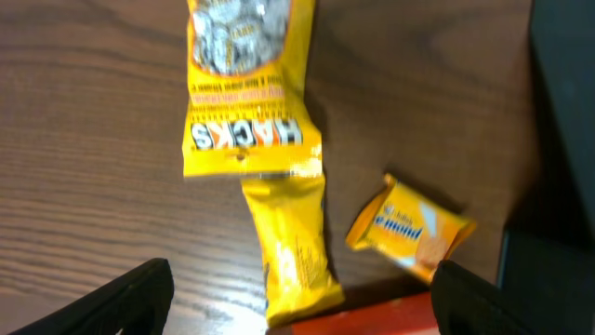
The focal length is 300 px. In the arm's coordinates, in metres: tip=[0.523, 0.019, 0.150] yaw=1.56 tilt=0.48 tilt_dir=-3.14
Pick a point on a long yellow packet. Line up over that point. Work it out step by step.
Long yellow packet: at (293, 243)
Going straight down, the gripper lands at: (299, 218)
Offset right in the picture ≈ -0.004 m
Offset up in the picture ≈ -0.017 m
Picture right, in the arm's axes = (cos(yaw), sin(yaw)) = (cos(1.56), sin(1.56)) = (0.011, 1.000)
Picture up, in the arm's axes = (-sin(yaw), cos(yaw)) = (-1.000, 0.011)
Move = offset right · picture right + offset up · picture up = -0.004 · (0.011, 1.000) + (-0.017) · (-1.000, 0.011) = (0.017, -0.004) m
Target = tip + move = (0.523, 0.019) + (0.017, -0.004) = (0.540, 0.015) m
Distance to move = √(0.017² + (-0.004)²) = 0.017 m
Lined up to begin with (within 0.02 m)? 0.017 < 0.02, so yes
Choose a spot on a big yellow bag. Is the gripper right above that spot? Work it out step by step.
Big yellow bag: at (247, 84)
Going straight down, the gripper lands at: (299, 218)
Offset right in the picture ≈ -0.039 m
Offset up in the picture ≈ 0.098 m
Picture right, in the arm's axes = (cos(yaw), sin(yaw)) = (cos(1.56), sin(1.56)) = (0.011, 1.000)
Picture up, in the arm's axes = (-sin(yaw), cos(yaw)) = (-1.000, 0.011)
Move = offset right · picture right + offset up · picture up = -0.039 · (0.011, 1.000) + 0.098 · (-1.000, 0.011) = (-0.098, -0.038) m
Target = tip + move = (0.523, 0.019) + (-0.098, -0.038) = (0.425, -0.019) m
Distance to move = √((-0.098)² + (-0.038)²) = 0.105 m
Lined up (within 0.02 m)? 0.105 ≥ 0.02, so no
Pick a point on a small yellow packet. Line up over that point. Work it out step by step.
Small yellow packet: at (408, 228)
Going straight down, the gripper lands at: (299, 218)
Offset right in the picture ≈ 0.082 m
Offset up in the picture ≈ -0.007 m
Picture right, in the arm's axes = (cos(yaw), sin(yaw)) = (cos(1.56), sin(1.56)) = (0.011, 1.000)
Picture up, in the arm's axes = (-sin(yaw), cos(yaw)) = (-1.000, 0.011)
Move = offset right · picture right + offset up · picture up = 0.082 · (0.011, 1.000) + (-0.007) · (-1.000, 0.011) = (0.008, 0.082) m
Target = tip + move = (0.523, 0.019) + (0.008, 0.082) = (0.531, 0.101) m
Distance to move = √(0.008² + 0.082²) = 0.082 m
Lined up to begin with (within 0.02 m)? 0.082 ≥ 0.02, so no
